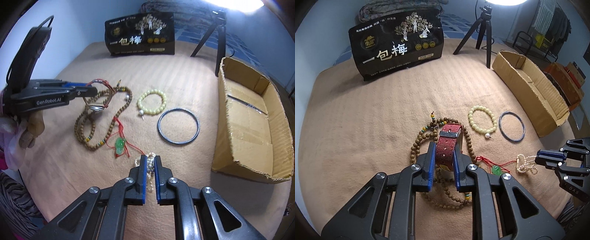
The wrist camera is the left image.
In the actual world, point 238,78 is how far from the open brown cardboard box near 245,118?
Roughly 0.126 meters.

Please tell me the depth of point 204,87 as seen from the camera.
Roughly 0.224 meters.

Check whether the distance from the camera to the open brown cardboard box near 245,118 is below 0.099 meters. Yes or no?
No.

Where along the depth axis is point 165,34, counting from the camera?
Roughly 0.256 meters.

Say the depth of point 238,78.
Roughly 0.211 meters.

